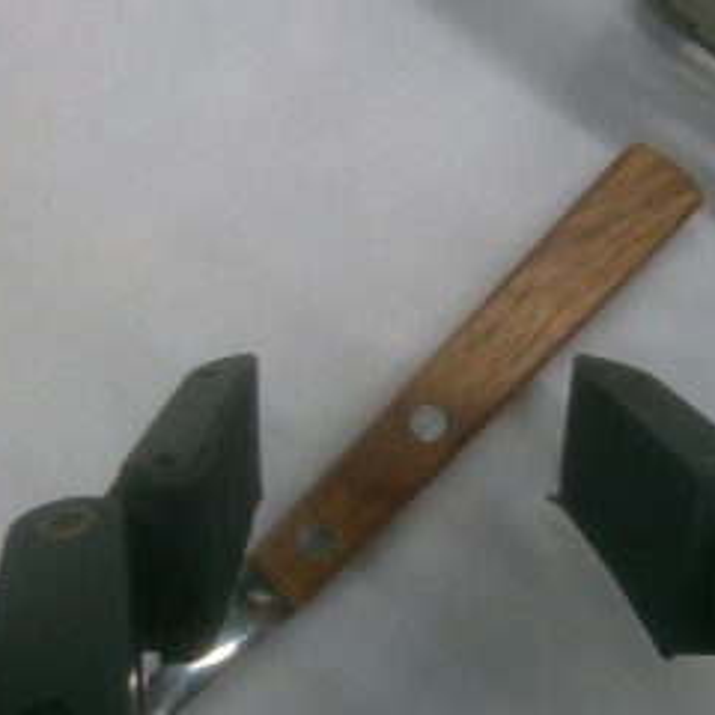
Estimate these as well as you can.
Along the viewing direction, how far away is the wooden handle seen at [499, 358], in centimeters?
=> 10.8 cm
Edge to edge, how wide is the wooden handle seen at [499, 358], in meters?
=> 0.014 m
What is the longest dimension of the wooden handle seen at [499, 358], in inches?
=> 3.8 in
